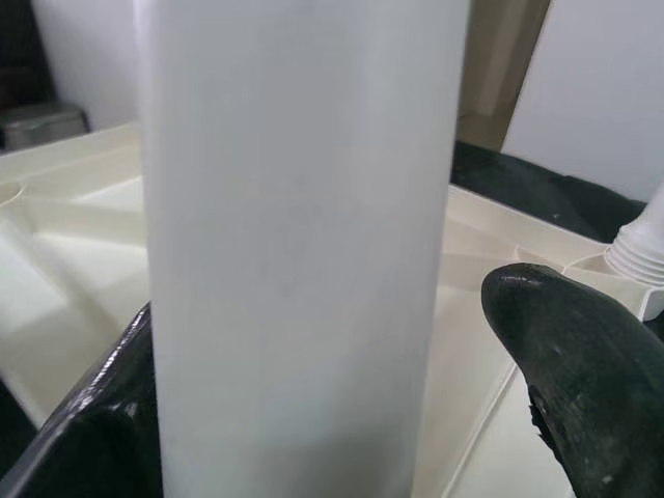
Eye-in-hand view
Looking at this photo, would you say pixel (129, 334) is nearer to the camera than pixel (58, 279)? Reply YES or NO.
YES
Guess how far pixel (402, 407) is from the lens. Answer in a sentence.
Seen from the camera, pixel (402, 407) lies at a depth of 6.1 centimeters.
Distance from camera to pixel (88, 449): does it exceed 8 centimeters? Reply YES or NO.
NO
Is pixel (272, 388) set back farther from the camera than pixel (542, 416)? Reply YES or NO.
NO
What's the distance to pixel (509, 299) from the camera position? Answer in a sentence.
Pixel (509, 299) sits 8.5 centimeters from the camera.
